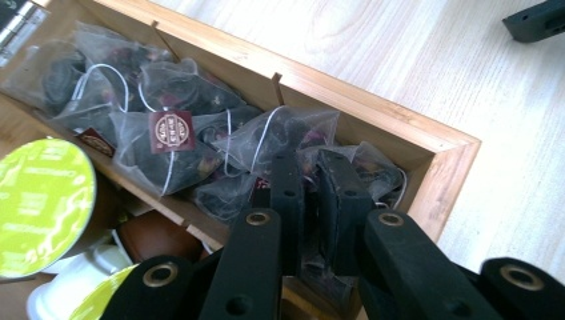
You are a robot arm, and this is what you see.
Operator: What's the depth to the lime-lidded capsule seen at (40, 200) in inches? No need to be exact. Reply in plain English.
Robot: In camera coordinates, the lime-lidded capsule seen at (40, 200) has a depth of 4 in.
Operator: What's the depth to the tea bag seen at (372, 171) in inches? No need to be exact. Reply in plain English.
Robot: The camera is separated from the tea bag seen at (372, 171) by 5 in.
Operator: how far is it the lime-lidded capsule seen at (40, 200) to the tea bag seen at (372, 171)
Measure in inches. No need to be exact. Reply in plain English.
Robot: The real-world distance between the lime-lidded capsule seen at (40, 200) and the tea bag seen at (372, 171) is approximately 5 in.
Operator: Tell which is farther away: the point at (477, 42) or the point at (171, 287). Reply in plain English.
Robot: Of the point at (477, 42) and the point at (171, 287), the camera is farther from the point at (477, 42).
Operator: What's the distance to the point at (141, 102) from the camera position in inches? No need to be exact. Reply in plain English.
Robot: Looking through the camera, the point at (141, 102) is about 6 in away.
